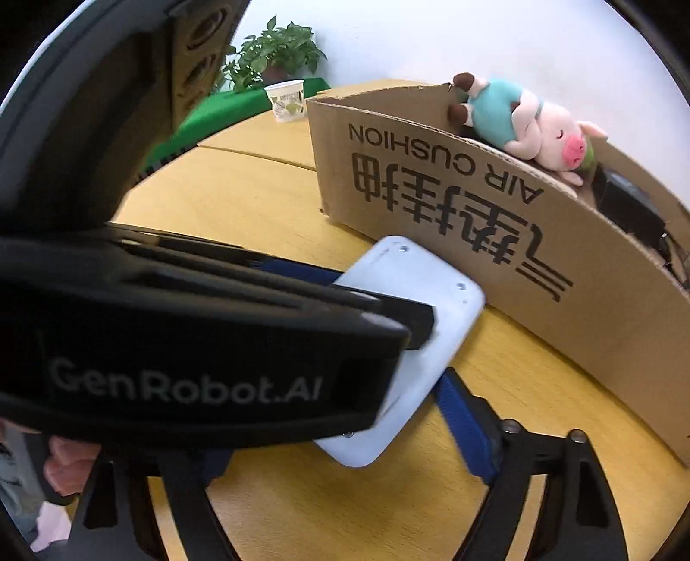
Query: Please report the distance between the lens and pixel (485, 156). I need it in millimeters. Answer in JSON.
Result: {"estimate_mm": 79}
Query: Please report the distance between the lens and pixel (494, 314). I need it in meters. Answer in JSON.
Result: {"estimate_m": 0.134}
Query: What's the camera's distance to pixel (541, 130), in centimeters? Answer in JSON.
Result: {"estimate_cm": 18.9}
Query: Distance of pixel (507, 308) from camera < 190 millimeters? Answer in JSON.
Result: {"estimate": true}
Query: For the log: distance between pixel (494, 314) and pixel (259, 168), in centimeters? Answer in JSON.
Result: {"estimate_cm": 28.1}
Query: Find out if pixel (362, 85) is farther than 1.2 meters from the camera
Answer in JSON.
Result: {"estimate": false}
